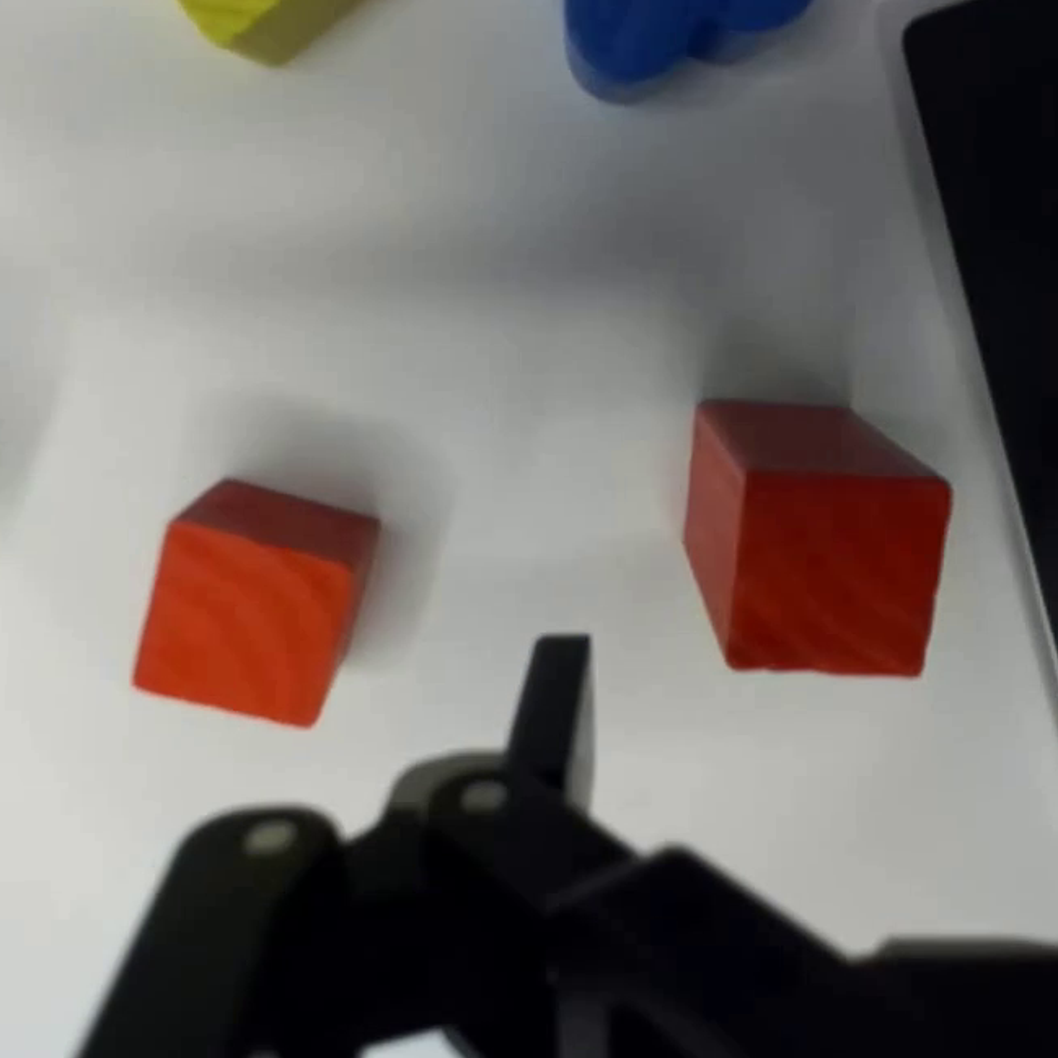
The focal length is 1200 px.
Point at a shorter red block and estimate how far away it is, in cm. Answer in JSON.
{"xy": [243, 613], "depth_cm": 18.7}
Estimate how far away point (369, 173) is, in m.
0.201
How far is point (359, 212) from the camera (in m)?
0.202
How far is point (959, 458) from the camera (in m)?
0.223
